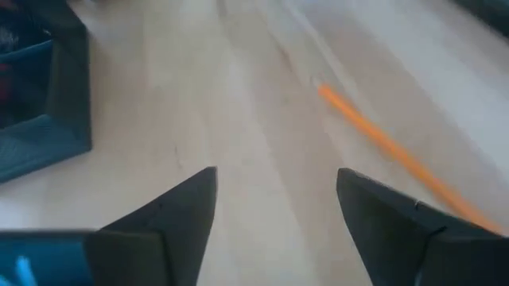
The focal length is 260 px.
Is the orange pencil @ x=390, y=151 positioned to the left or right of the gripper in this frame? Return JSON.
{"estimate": "right"}
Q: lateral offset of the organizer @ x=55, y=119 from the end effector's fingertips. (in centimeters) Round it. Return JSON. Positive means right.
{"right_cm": -16}
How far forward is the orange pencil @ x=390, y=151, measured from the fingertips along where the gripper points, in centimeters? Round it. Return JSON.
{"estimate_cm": 9}
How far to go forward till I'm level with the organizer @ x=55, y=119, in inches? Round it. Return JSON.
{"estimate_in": 4}
